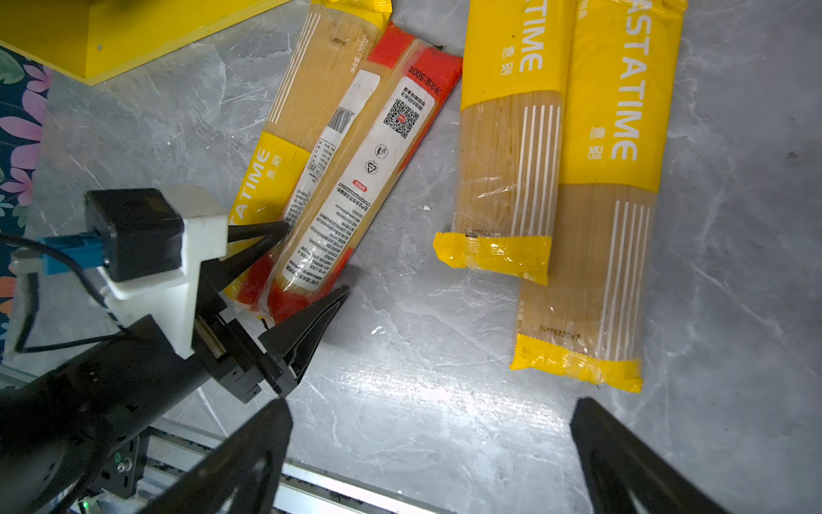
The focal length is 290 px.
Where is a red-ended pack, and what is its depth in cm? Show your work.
Location: (409, 76)
Endpoints: (263, 312), (427, 44)
Size in the image = √((427 - 263)² + (312 - 44)²) = 314 px
Real size ≈ 26.6 cm
Distance = focal length · real size / size in the image = 290 · 26.6 / 314 = 24.6 cm
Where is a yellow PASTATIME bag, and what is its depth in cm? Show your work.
Location: (518, 40)
Endpoints: (460, 129), (560, 142)
Size in the image = √((560 - 460)² + (142 - 129)²) = 101 px
Real size ≈ 7.6 cm
Distance = focal length · real size / size in the image = 290 · 7.6 / 101 = 21.8 cm
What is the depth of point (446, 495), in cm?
23.4
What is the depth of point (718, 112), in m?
0.205
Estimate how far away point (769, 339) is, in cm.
18.6
